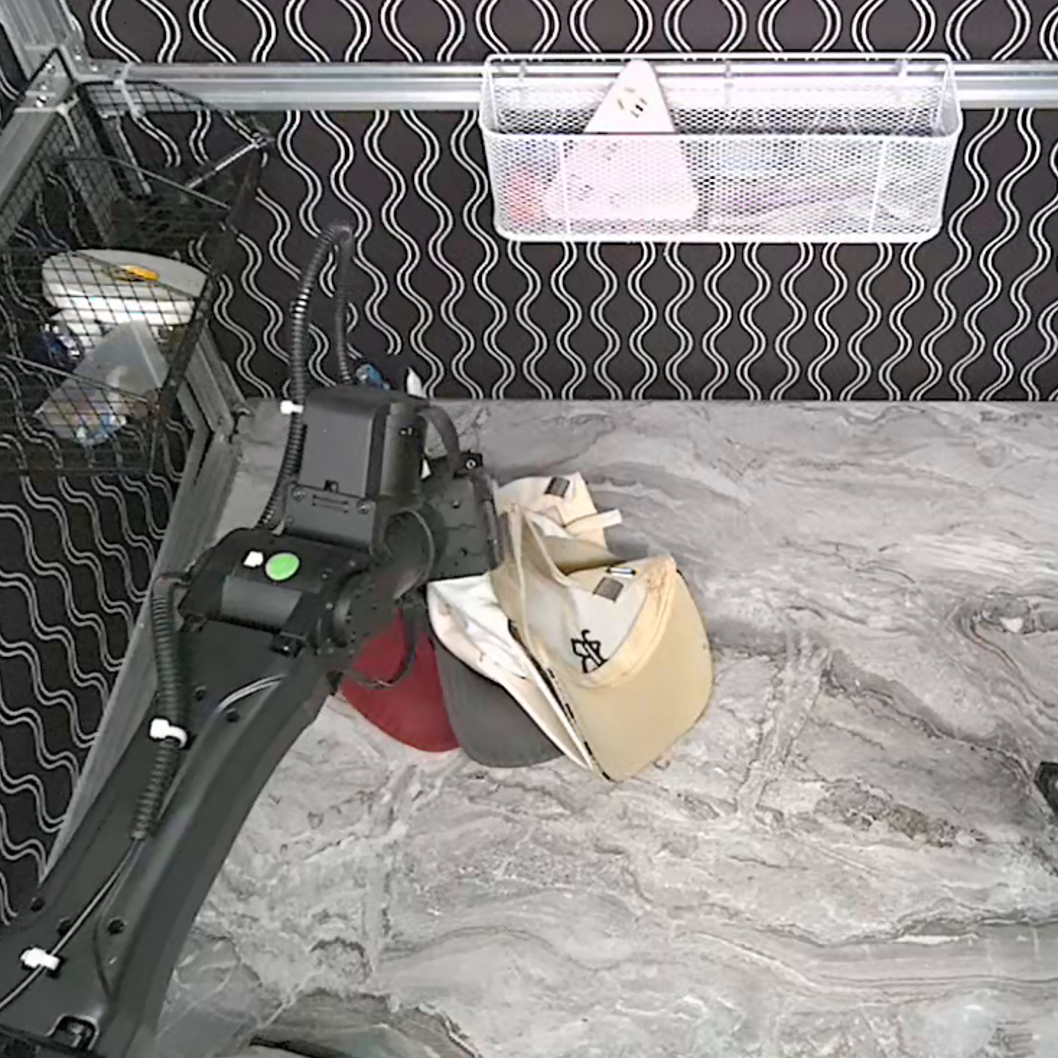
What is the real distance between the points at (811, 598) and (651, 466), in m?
0.239
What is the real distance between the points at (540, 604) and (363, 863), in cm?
26.1
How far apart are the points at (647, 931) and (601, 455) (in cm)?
52.4
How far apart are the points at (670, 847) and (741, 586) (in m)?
0.278
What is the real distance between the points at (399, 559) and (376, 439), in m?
0.075
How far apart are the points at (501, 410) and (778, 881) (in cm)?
61.8
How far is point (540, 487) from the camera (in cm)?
100.2
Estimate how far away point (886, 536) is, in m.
1.121
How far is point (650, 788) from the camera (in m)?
0.939
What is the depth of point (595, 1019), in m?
0.825
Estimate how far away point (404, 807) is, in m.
0.934
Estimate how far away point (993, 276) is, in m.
1.142
